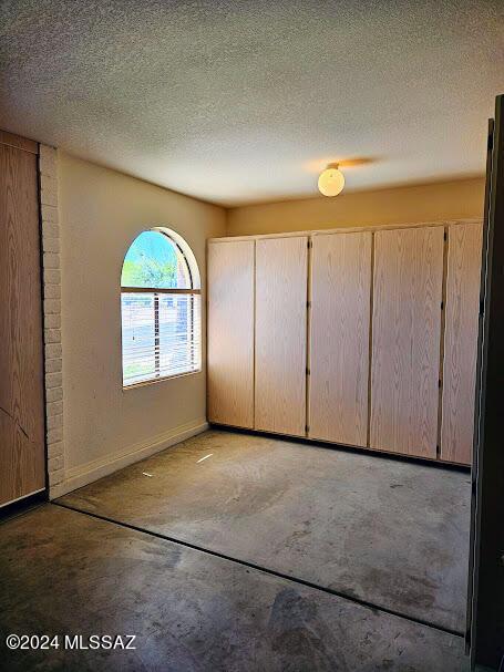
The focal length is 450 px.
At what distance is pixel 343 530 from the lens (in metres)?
2.81

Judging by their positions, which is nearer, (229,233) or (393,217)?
(393,217)

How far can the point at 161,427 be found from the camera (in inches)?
170

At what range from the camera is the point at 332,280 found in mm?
4207

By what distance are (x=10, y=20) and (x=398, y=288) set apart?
3228mm

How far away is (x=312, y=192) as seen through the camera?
446 cm

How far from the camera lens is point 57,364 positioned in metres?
3.26

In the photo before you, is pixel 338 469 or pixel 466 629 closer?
pixel 466 629

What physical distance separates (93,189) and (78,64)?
1.57 metres

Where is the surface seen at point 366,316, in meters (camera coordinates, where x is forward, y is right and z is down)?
(4.07, 1.04, -0.18)

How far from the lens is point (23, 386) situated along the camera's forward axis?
120 inches

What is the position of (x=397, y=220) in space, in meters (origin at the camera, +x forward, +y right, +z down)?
(4.36, 1.42, -1.13)

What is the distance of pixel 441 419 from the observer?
150 inches

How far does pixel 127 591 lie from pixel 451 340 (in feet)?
9.91

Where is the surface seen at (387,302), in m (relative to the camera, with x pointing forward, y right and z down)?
(3.97, 1.20, -0.30)

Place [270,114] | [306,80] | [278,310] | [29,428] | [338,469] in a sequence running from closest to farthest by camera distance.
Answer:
[306,80], [270,114], [29,428], [338,469], [278,310]

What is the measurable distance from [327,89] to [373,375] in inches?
99.8

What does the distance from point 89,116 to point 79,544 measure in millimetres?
2499

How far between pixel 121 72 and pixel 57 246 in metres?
1.53

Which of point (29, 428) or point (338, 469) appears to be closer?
point (29, 428)

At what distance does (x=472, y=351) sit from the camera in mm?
3682

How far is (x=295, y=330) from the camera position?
443 centimetres

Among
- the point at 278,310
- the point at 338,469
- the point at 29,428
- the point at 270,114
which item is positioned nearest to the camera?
the point at 270,114
